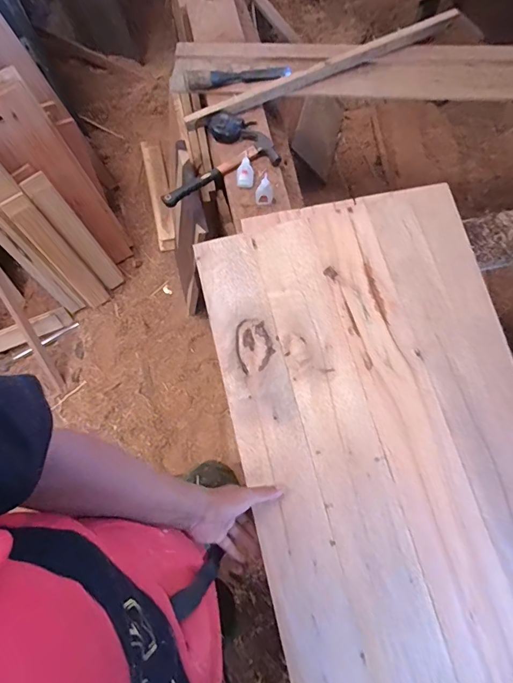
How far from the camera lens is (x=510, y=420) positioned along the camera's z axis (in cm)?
65.5

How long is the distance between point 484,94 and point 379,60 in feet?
0.909

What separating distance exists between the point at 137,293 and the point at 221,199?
68.4 centimetres

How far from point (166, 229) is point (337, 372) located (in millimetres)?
1251

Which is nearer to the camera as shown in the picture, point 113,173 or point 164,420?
point 164,420

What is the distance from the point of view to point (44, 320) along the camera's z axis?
1626 millimetres

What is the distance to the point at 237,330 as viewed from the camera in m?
0.698

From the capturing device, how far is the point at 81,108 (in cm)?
190.0

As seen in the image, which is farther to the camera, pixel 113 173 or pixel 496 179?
pixel 113 173

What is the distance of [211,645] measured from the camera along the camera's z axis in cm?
43.7

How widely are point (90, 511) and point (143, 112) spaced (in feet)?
6.484

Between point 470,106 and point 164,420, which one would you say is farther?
point 470,106

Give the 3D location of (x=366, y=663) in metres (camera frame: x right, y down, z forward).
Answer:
(0.150, 0.439, 0.556)

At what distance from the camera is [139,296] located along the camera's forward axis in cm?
164.5

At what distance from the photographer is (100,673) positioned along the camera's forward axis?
0.674 ft

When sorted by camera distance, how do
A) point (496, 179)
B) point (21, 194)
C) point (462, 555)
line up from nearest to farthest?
point (462, 555), point (21, 194), point (496, 179)

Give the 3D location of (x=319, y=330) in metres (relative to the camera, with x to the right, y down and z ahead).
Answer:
(0.105, -0.018, 0.688)

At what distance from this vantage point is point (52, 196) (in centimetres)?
133.2

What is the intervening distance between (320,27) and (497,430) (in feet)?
5.931

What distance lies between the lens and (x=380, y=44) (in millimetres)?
1023

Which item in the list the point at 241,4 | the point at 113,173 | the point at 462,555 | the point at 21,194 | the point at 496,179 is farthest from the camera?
the point at 113,173

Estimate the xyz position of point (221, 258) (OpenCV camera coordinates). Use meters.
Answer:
(-0.063, -0.150, 0.740)

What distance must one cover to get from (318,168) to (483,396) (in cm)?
104.8
